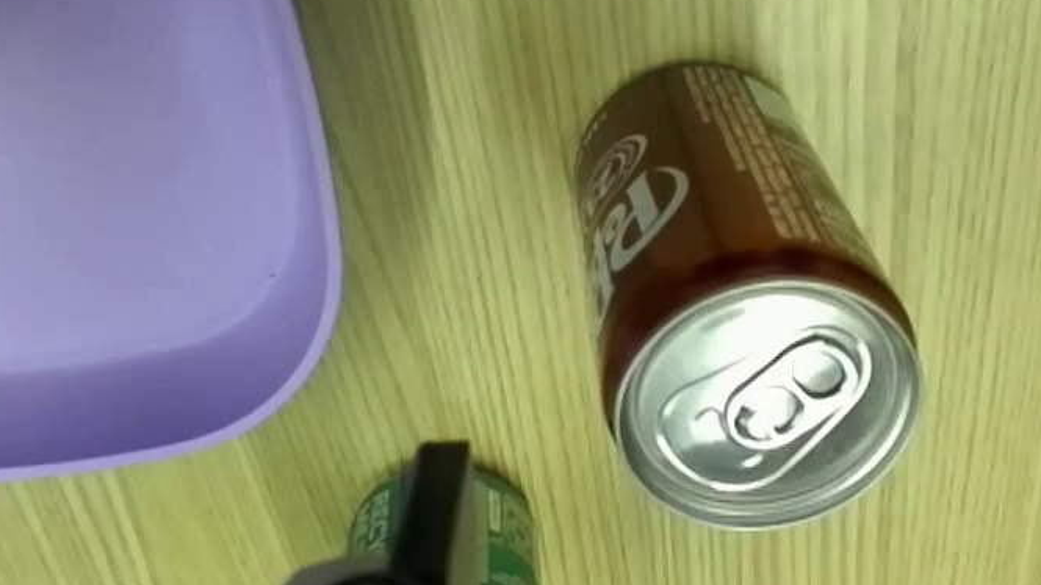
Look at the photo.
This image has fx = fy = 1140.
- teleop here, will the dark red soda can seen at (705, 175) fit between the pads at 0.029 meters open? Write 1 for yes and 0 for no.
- 0
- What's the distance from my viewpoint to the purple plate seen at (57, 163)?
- 27.6 centimeters
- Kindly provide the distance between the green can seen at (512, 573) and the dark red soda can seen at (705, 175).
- 13.3 centimeters
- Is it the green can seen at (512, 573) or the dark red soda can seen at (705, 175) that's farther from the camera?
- The green can
